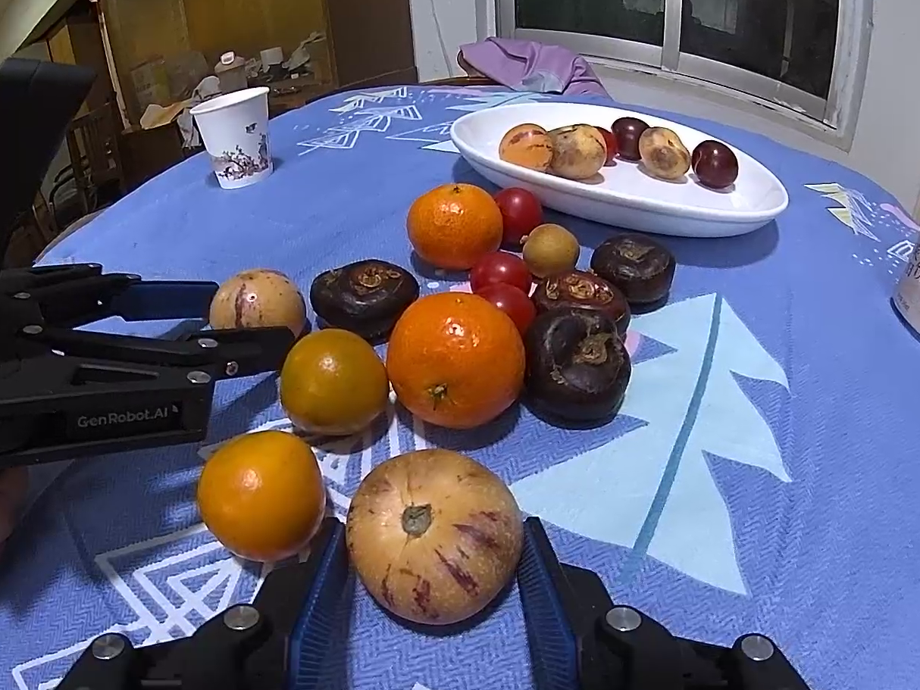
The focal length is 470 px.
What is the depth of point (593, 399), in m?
0.151
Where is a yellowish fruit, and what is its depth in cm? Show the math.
Location: (333, 379)
Edges: (280, 382), (388, 382)
Apparent span = 388 - 280 = 108 px
Actual span: about 3.6 cm
Distance from the camera = focal length * actual span / apparent span = 470 * 3.6 / 108 = 15.7 cm
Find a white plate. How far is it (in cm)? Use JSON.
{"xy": [627, 198], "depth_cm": 20.4}
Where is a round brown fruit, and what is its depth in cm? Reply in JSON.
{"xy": [665, 157], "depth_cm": 27.9}
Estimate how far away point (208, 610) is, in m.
0.120
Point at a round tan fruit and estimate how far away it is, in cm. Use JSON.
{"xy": [433, 522], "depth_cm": 10.7}
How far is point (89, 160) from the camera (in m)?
1.317
